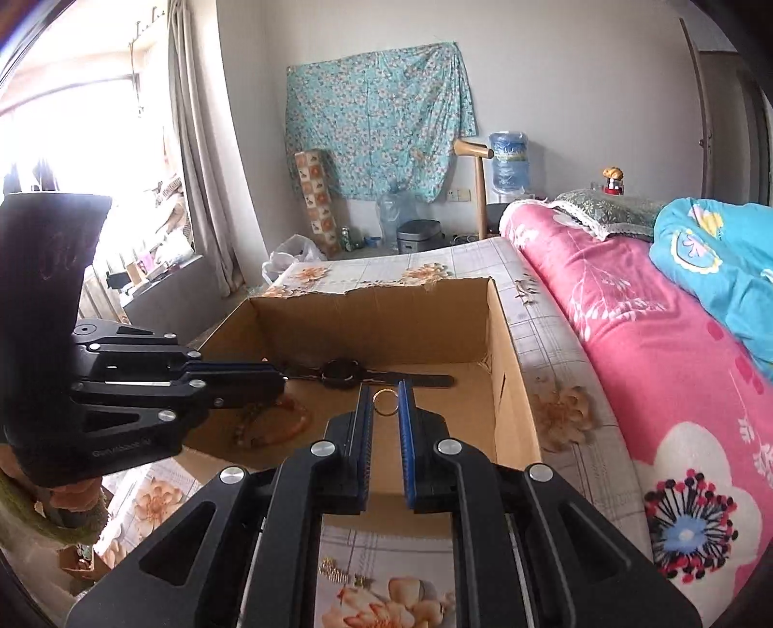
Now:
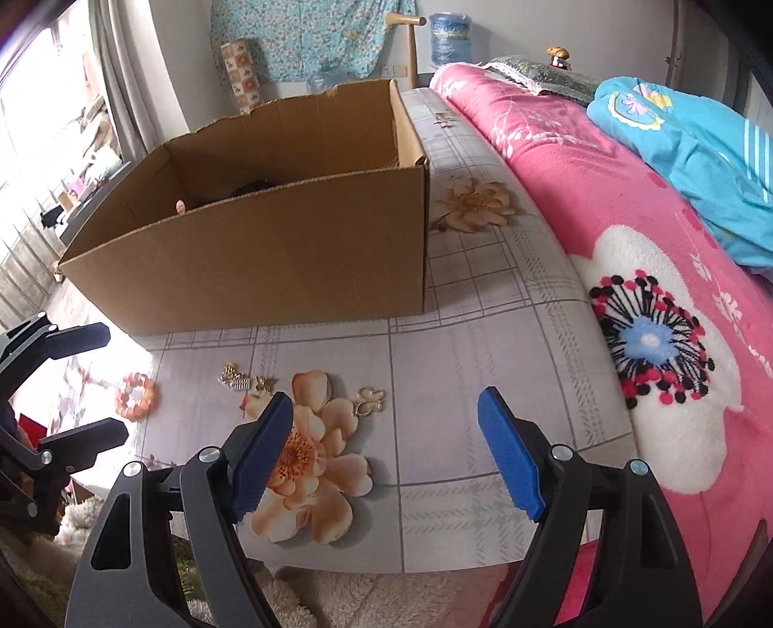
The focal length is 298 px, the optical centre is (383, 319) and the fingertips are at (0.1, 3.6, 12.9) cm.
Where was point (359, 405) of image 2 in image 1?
[446, 605]
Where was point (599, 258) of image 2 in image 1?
[659, 462]
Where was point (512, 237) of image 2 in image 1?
[589, 456]
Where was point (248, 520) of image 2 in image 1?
out of view
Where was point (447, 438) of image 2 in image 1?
out of view
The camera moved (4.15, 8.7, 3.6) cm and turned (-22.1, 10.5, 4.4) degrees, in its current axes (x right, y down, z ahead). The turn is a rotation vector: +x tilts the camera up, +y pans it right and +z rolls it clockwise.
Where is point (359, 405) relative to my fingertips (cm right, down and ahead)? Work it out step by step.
In image 1: (446, 605)
Lens distortion: too large to triangulate
Depth: about 17.6 cm
Right of the camera = (x - centre x) * depth / focal length = (359 - 383) * 17.6 / 298 = -1.4 cm
Down from the camera = (y - centre y) * depth / focal length = (405 - 319) * 17.6 / 298 = 5.1 cm
From the fingertips = (right, down, depth) - fingertips = (-1.4, 5.1, 17.6) - (0.1, 3.6, 12.9) = (-1.5, 1.5, 4.7) cm
Would closing now pinch that exact spot? no
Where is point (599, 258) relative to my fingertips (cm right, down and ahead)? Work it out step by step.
In image 1: (659, 462)
Lens distortion: too large to triangulate
Depth: about 19.4 cm
Right of the camera: about 17.9 cm
Down from the camera: about -5.1 cm
From the fingertips = (right, down, depth) - fingertips = (17.9, -5.1, 19.4) - (0.1, 3.6, 12.9) = (17.8, -8.7, 6.5) cm
Would closing now pinch that exact spot? no
